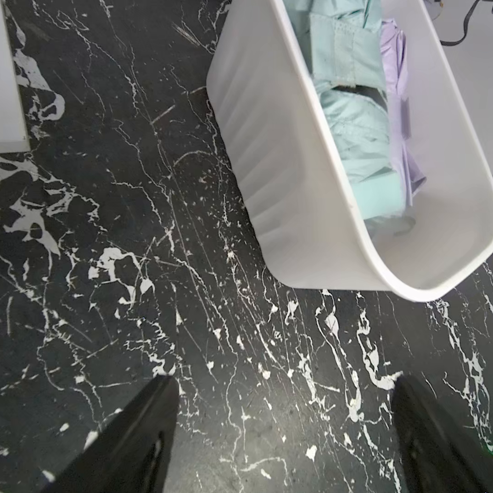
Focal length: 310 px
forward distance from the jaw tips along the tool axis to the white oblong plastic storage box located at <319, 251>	10 cm.
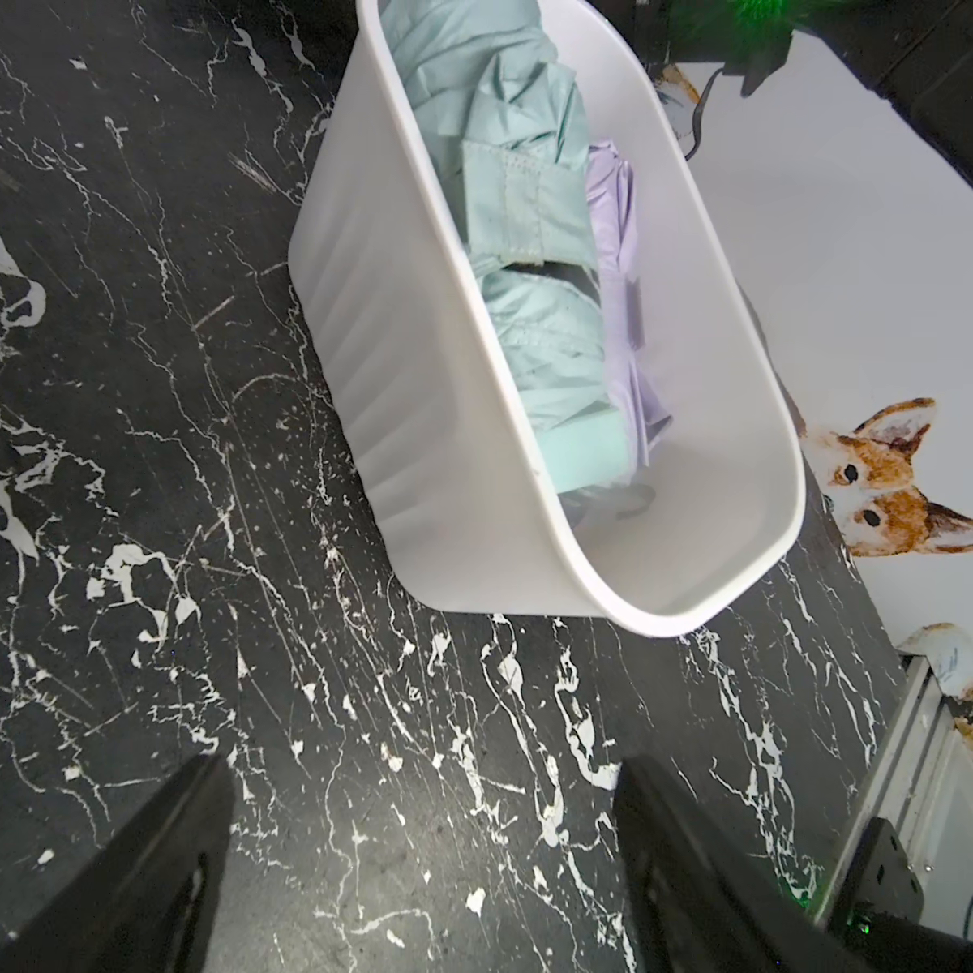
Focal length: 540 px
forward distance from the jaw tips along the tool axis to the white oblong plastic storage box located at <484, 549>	10 cm.
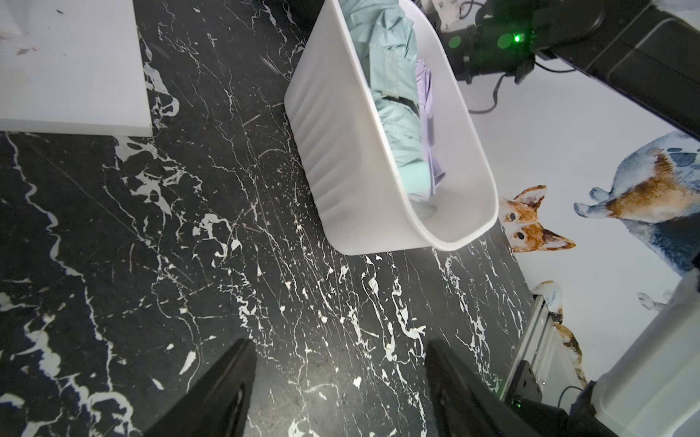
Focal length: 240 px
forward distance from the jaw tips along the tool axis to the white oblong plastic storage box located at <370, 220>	12 cm.
